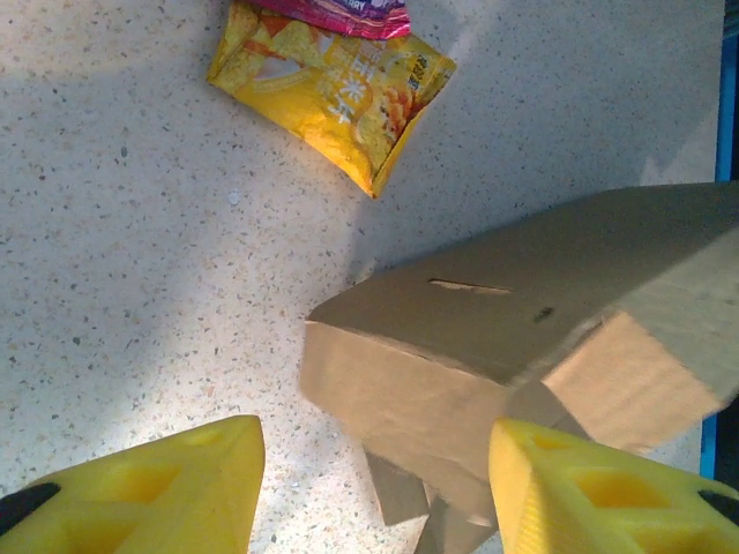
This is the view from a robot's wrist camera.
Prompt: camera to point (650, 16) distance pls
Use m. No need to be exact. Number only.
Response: 0.53

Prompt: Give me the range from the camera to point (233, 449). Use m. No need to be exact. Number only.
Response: 0.08

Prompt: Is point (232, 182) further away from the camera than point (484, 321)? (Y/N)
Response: Y

